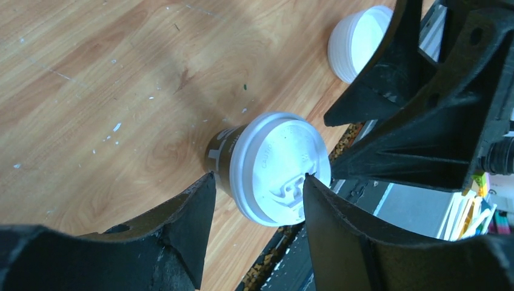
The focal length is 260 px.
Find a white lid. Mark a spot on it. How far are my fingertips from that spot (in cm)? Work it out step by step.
Where the fingertips would meet: at (259, 178), depth ~ 14.9 cm
White lid: at (279, 153), depth ~ 18.6 cm
Forward = object depth - fingertip depth = 18.6 - 14.9 = 3.7 cm
Right of the fingertips ~ 1.4 cm
Down from the fingertips ~ -1.4 cm
Total distance = sqrt(forward**2 + right**2 + down**2) = sqrt(3.7**2 + 1.4**2 + (-1.4)**2) = 4.2 cm
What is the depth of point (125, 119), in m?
0.22
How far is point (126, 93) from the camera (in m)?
0.22
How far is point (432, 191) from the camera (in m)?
0.56
